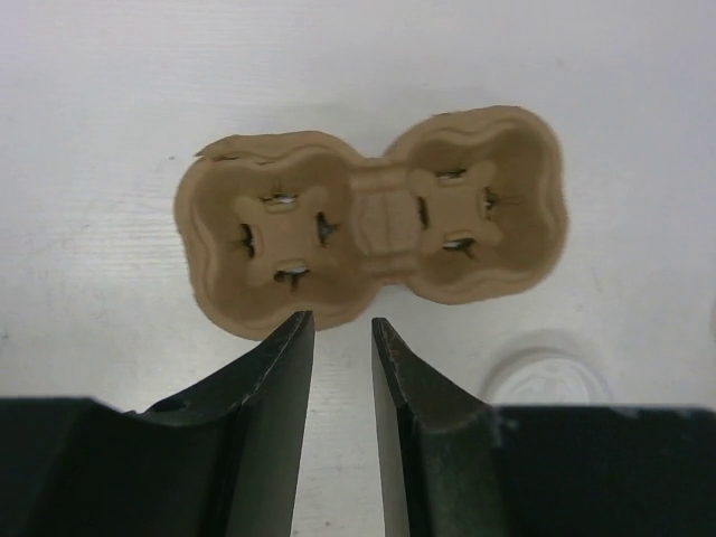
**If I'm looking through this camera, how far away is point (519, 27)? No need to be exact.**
~30 centimeters

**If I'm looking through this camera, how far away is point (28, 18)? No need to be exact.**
~26 centimeters

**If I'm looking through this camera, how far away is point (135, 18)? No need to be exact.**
~27 centimeters

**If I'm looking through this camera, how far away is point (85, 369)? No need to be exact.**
~29 centimeters

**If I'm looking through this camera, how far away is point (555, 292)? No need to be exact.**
~32 centimeters

